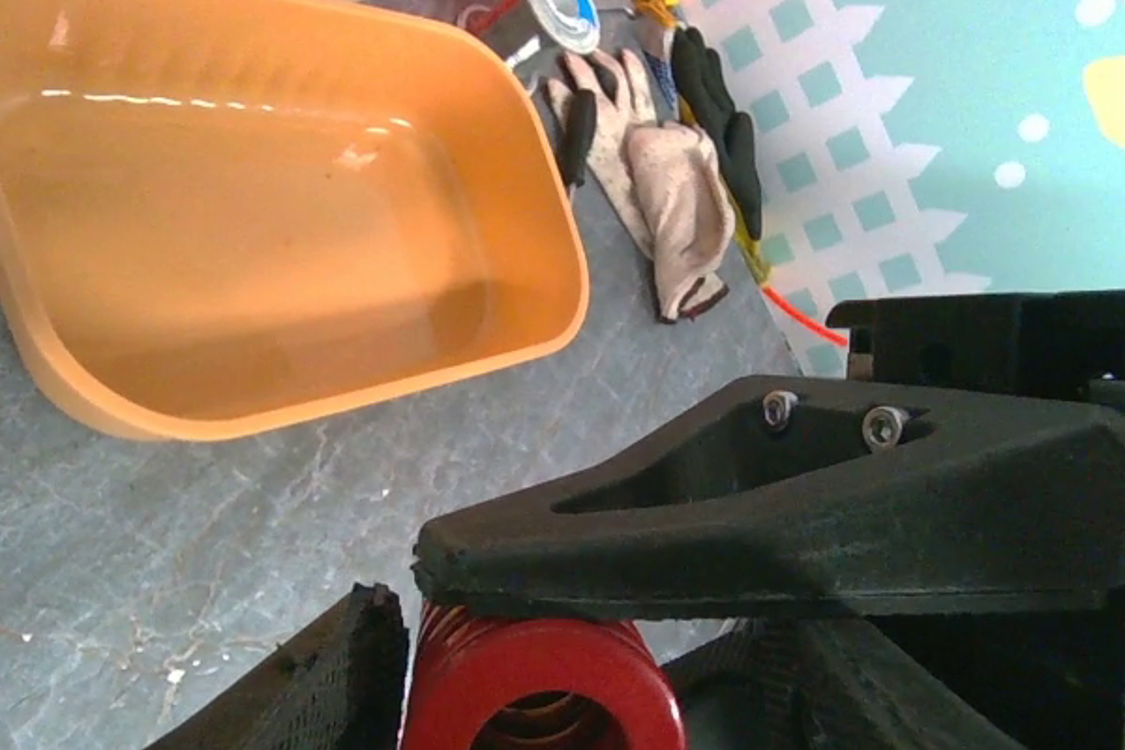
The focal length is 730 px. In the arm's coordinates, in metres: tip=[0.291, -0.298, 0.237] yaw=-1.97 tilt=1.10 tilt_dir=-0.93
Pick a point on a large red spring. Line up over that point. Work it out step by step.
Large red spring: at (542, 732)
Where the gripper would land: (594, 655)
Gap right in the image ≈ -0.008 m
Gap up in the image ≈ -0.009 m
Image right, in the arm's axes = (cos(yaw), sin(yaw)) = (cos(-1.97), sin(-1.97)) = (-0.389, -0.921)
Image up, in the arm's axes = (-sin(yaw), cos(yaw)) = (0.921, -0.389)
Move = gap right × image right + gap up × image up = -0.008 × (-0.389, -0.921) + (-0.009) × (0.921, -0.389) = (-0.005, 0.011) m
Target = tip + move = (0.291, -0.298) + (-0.005, 0.011) = (0.286, -0.287) m
Length of the move = √((-0.005)² + 0.011²) = 0.012 m
Already lined up (within 0.02 m)? 0.012 < 0.02, so yes
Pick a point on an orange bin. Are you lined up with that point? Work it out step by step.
Orange bin: at (270, 207)
Where the gripper would land: (594, 655)
Gap right in the image ≈ 0.007 m (as if seen from straight overhead; perspective puts the point's pixel left of the landing spot)
Gap up in the image ≈ 0.208 m
Image right, in the arm's axes = (cos(yaw), sin(yaw)) = (cos(-1.97), sin(-1.97)) = (-0.389, -0.921)
Image up, in the arm's axes = (-sin(yaw), cos(yaw)) = (0.921, -0.389)
Move = gap right × image right + gap up × image up = 0.007 × (-0.389, -0.921) + 0.208 × (0.921, -0.389) = (0.189, -0.087) m
Target = tip + move = (0.291, -0.298) + (0.189, -0.087) = (0.480, -0.385) m
Length of the move = √(0.189² + (-0.087)²) = 0.208 m
Lined up (within 0.02 m)? 0.208 ≥ 0.02, so no
